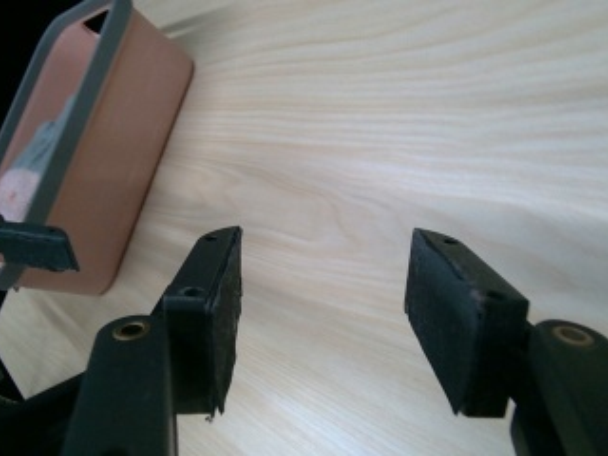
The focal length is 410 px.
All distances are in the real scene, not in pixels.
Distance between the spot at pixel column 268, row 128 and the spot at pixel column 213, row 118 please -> 0.073m
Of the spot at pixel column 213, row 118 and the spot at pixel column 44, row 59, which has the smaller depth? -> The spot at pixel column 213, row 118
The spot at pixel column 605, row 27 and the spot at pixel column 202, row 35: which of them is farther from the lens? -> The spot at pixel column 202, row 35
